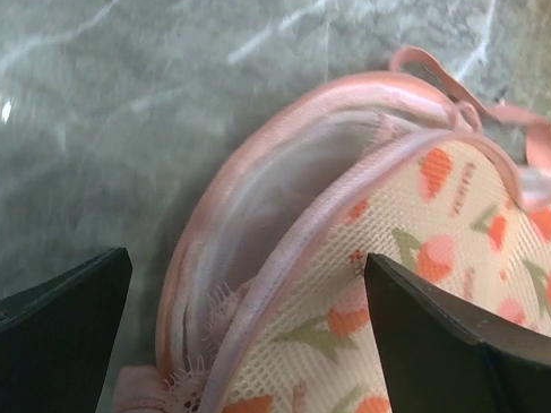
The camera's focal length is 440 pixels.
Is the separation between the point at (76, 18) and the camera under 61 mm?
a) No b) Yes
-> a)
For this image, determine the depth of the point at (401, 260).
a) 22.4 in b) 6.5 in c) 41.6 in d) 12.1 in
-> b)
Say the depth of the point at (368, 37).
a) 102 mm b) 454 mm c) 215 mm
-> c)
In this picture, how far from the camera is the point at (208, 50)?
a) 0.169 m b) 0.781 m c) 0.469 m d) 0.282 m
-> a)
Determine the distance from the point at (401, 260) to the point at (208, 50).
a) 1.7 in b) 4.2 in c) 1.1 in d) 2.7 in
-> b)
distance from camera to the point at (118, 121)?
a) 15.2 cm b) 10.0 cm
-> a)
